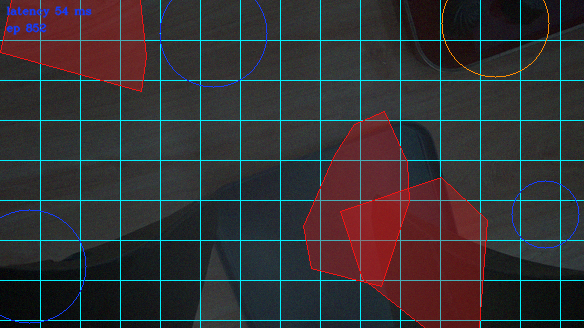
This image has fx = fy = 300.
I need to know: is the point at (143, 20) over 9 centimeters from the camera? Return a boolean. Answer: true
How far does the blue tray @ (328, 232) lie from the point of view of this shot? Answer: 24.3 centimeters
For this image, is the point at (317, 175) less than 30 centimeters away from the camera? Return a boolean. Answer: true
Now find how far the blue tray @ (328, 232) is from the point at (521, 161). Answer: 18.2 centimeters
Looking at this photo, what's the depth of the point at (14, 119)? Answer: 20.3 centimeters
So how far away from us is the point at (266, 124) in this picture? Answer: 22.6 centimeters
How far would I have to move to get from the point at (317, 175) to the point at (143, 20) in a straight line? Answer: 16.8 centimeters
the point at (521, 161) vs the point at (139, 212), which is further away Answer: the point at (521, 161)
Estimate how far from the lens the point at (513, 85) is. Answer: 24.8 centimeters
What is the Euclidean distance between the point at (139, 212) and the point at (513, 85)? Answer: 32.0 centimeters
